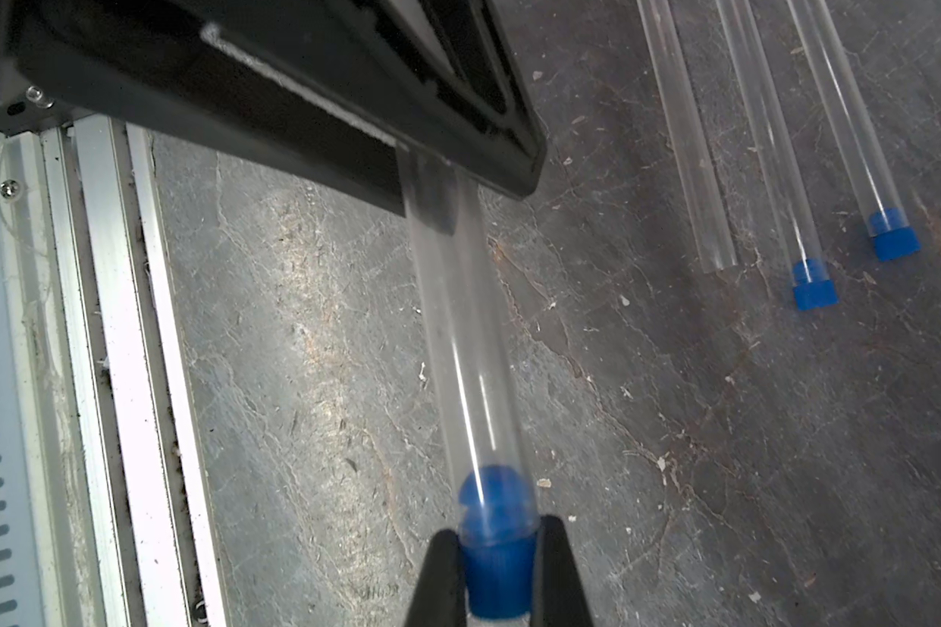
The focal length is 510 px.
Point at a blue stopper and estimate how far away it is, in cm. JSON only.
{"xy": [498, 577], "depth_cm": 8.2}
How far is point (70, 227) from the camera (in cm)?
27.5
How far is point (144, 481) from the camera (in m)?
0.254
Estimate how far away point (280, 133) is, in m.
0.092
